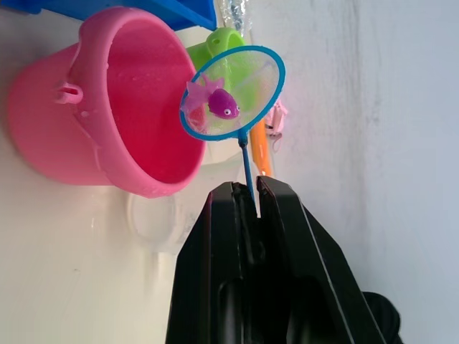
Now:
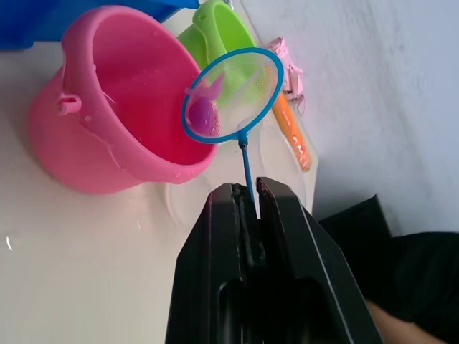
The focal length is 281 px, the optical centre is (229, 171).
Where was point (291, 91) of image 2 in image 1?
[272, 127]
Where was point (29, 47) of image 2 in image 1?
[36, 13]
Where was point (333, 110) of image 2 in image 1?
[303, 156]
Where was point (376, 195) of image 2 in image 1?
hidden
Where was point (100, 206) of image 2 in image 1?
[59, 196]
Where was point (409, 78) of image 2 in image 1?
[375, 148]
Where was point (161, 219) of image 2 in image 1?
[118, 223]
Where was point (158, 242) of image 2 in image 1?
[107, 246]
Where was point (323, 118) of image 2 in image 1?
[292, 160]
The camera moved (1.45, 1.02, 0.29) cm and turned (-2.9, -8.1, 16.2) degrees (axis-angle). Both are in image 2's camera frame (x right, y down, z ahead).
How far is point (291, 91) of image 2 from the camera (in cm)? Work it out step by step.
Same point in image 1: (272, 127)
Lens distortion: small
With the camera's turn undone = (272, 127) rotated by (2.9, 8.1, -16.2) degrees = (297, 95)
Parallax in x = 297 − 291 = 6 px, too small to triangulate
Depth by eye ≈ 74.7 cm
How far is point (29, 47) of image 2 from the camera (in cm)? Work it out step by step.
Same point in image 1: (36, 13)
Lens distortion: small
With the camera's turn undone = (36, 13) rotated by (2.9, 8.1, -16.2) degrees = (51, 61)
Parallax in x = 51 − 29 = 22 px
Pixels from centre = 51 − 229 = -178 px
Depth = (focal length × move right − pixels from centre × move ahead) ÷ parallax = (281 × 1.45 − (-178) × 0.29) ÷ 22 = (407.45 − (-51.62)) ÷ 22 = 459.07 ÷ 22 = 20.9 cm
